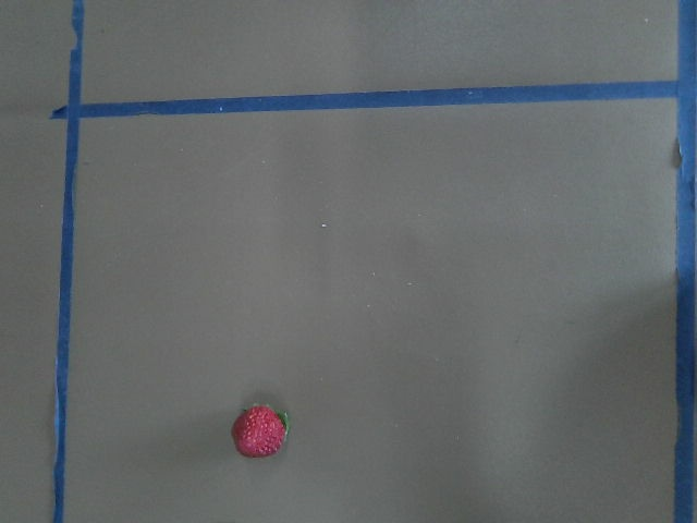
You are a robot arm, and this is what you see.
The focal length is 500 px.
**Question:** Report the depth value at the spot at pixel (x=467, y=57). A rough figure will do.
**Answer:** 12in.

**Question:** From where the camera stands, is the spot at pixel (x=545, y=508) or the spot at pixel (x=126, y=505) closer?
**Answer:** The spot at pixel (x=545, y=508).

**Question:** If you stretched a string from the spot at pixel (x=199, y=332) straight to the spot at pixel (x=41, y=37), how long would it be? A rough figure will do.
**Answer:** 10in.

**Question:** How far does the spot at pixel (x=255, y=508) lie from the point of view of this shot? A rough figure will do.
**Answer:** 13in.

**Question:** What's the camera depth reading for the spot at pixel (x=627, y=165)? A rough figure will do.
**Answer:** 12in.

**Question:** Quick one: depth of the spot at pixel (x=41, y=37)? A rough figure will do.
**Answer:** 14in.

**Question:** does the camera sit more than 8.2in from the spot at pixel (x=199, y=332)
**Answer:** Yes.

